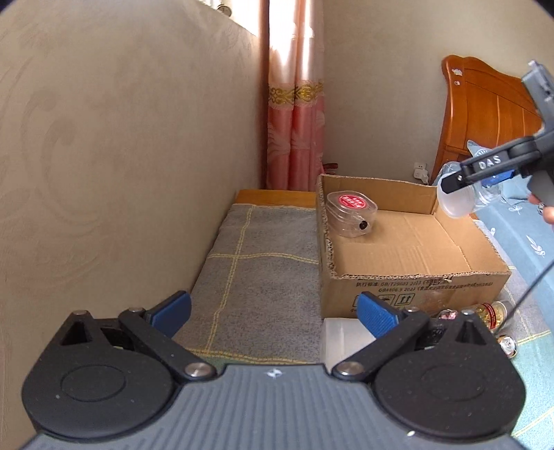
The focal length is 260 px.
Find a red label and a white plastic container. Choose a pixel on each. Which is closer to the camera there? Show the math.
Red label: pixel (353, 201), depth ≈ 39.6 cm
White plastic container: pixel (342, 340), depth ≈ 21.8 cm
Depths: 21.8 < 39.6
Closer to the camera: white plastic container
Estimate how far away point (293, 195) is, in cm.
52.7
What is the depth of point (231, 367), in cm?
6.0
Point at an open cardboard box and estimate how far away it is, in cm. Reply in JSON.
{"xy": [415, 287], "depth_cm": 23.5}
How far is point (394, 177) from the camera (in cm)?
143.9
